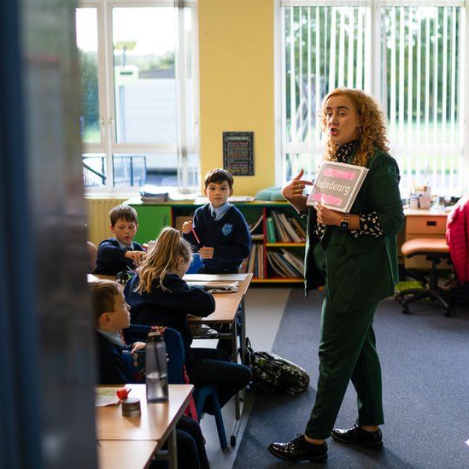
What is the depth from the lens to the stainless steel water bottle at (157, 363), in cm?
264.6
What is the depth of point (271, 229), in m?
7.219
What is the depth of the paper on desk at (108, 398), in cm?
266.8
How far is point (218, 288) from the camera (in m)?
4.316
